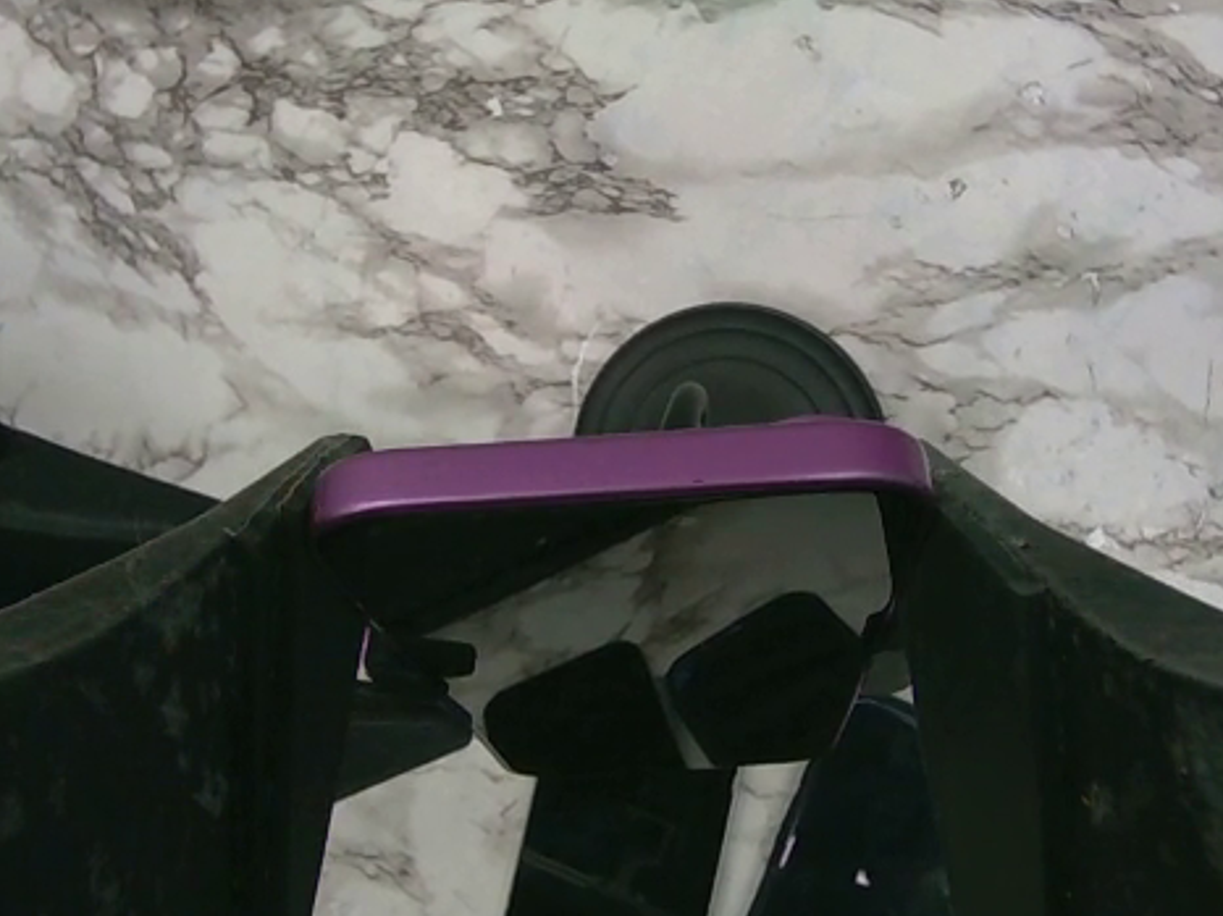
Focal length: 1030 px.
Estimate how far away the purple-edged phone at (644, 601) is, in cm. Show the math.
Physical size ≈ 6.5 cm
Edge pixels: (373, 621), (894, 583)
Size in pixels = √((894 - 373)² + (621 - 583)²) = 522 px
Distance = focal length × physical size / size in pixels = 1030 × 6.5 / 522 = 12.8 cm
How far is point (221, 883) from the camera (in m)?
0.09
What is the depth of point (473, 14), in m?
0.43
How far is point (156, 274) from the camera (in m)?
0.43
